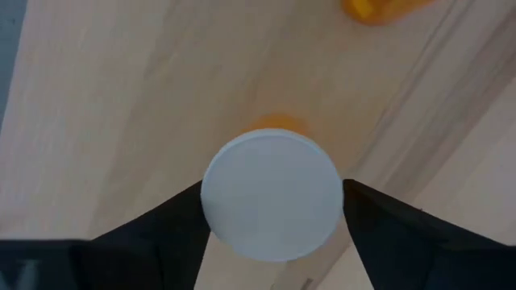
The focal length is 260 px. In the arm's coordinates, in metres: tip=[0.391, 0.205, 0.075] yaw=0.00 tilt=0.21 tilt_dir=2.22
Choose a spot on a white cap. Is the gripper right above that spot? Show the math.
White cap: at (272, 193)
Going straight down, the gripper lands at: (283, 193)
Offset right in the picture ≈ -0.003 m
Offset up in the picture ≈ 0.009 m
Picture right, in the arm's axes = (cos(yaw), sin(yaw)) = (cos(0.00), sin(0.00)) = (1.000, 0.000)
Picture up, in the arm's axes = (-sin(yaw), cos(yaw)) = (0.000, 1.000)
Move = offset right × picture right + offset up × picture up = -0.003 × (1.000, 0.000) + 0.009 × (0.000, 1.000) = (-0.003, 0.009) m
New position = tip + move = (0.391, 0.205) + (-0.003, 0.009) = (0.388, 0.214) m
Length of the move = √((-0.003)² + 0.009²) = 0.009 m
Lined up (within 0.02 m)? 0.009 < 0.02, so yes
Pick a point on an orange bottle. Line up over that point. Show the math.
Orange bottle: at (375, 12)
Going straight down, the gripper lands at: (283, 193)
Offset right in the picture ≈ 0.039 m
Offset up in the picture ≈ 0.077 m
Picture right, in the arm's axes = (cos(yaw), sin(yaw)) = (cos(0.00), sin(0.00)) = (1.000, 0.000)
Picture up, in the arm's axes = (-sin(yaw), cos(yaw)) = (0.000, 1.000)
Move = offset right × picture right + offset up × picture up = 0.039 × (1.000, 0.000) + 0.077 × (0.000, 1.000) = (0.039, 0.077) m
New position = tip + move = (0.391, 0.205) + (0.039, 0.077) = (0.430, 0.282) m
Length of the move = √(0.039² + 0.077²) = 0.086 m
Lined up already (within 0.02 m)? 0.086 ≥ 0.02, so no
